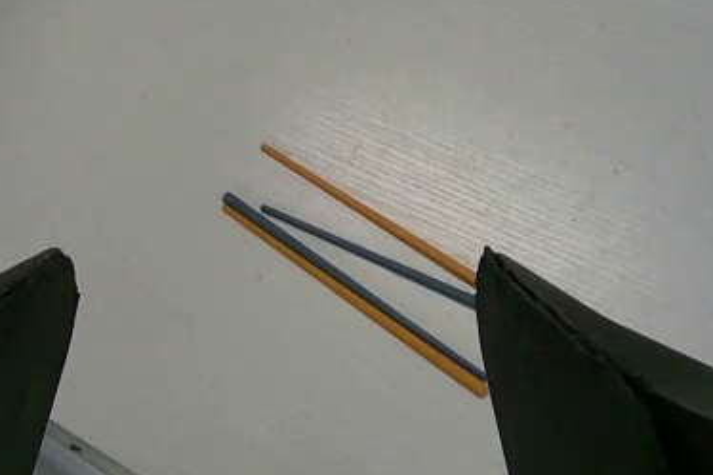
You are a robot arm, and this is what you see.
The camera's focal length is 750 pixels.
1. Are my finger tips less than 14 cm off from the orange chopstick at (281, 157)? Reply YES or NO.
NO
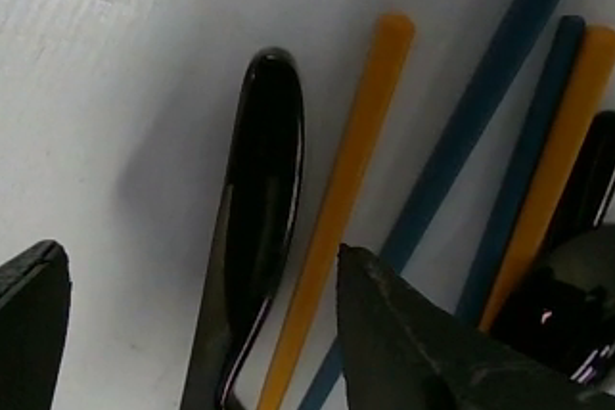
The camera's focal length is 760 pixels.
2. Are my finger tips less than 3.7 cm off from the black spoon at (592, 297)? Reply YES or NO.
NO
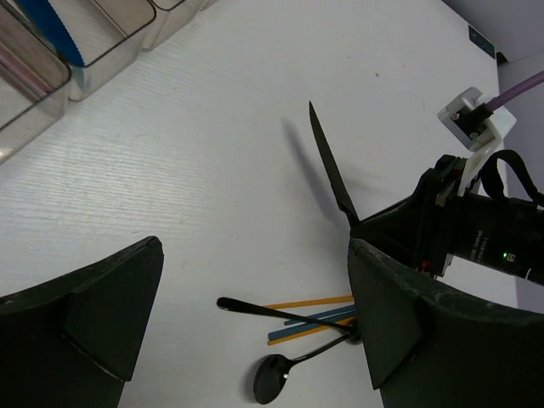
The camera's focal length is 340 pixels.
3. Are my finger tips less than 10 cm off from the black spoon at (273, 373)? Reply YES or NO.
NO
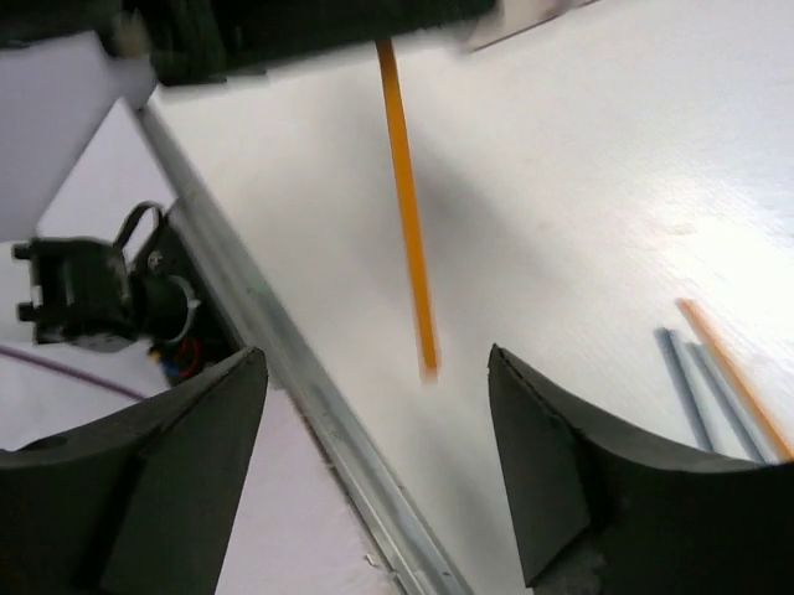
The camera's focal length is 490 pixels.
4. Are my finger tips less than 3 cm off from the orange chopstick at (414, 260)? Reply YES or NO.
NO
